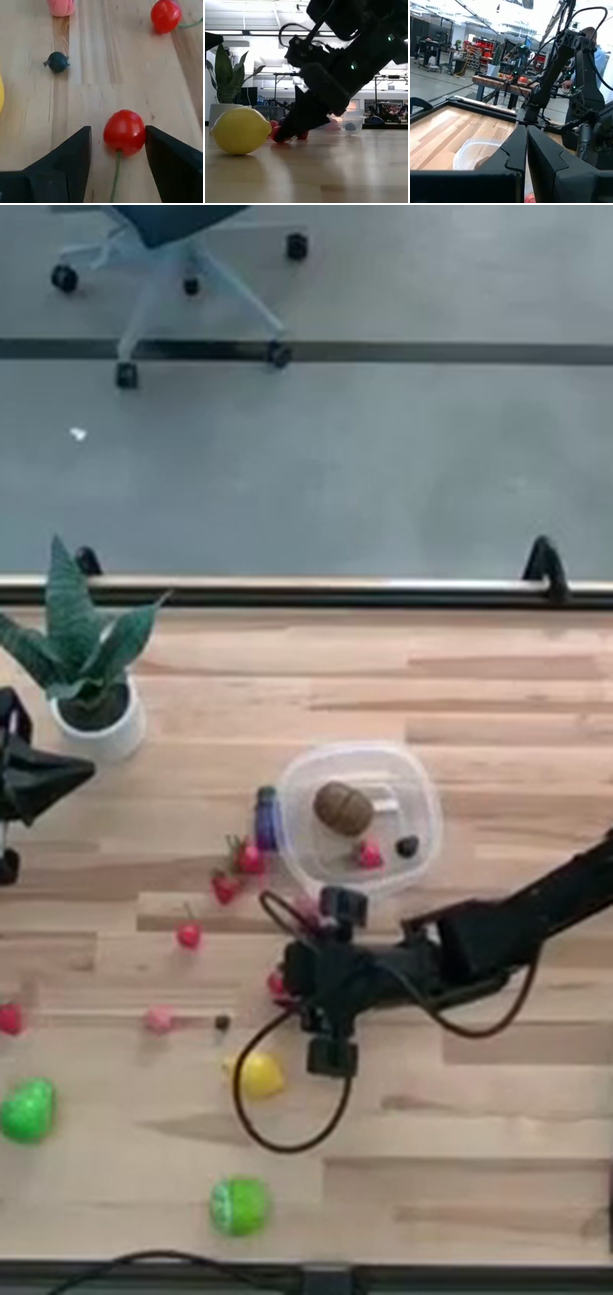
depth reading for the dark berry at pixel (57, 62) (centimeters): 13.1
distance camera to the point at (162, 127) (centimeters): 12.0
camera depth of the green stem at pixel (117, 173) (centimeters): 10.5
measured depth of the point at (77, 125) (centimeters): 11.9
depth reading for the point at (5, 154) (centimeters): 11.0
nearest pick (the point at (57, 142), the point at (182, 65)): point at (57, 142)
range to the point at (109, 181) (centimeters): 10.4
